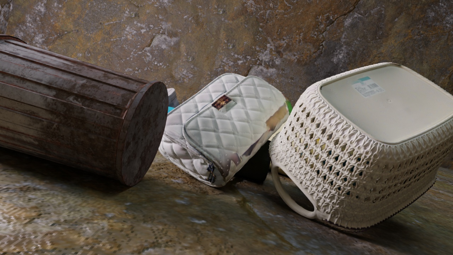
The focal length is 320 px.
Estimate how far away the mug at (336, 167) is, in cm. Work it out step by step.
Opposite edges: (296, 167), (375, 167)
True size ≈ 13.9 cm
Apparent size = 375 - 296 = 79 px
Distance from the camera = focal length · true size / apparent size = 320 · 13.9 / 79 = 56.3 cm
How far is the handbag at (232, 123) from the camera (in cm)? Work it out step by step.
Opposite edges: (264, 80), (180, 168)
True size ≈ 18.6 cm
Apparent size = √((264 - 180)² + (168 - 80)²) = 122 px
Distance from the camera = focal length · true size / apparent size = 320 · 18.6 / 122 = 48.8 cm
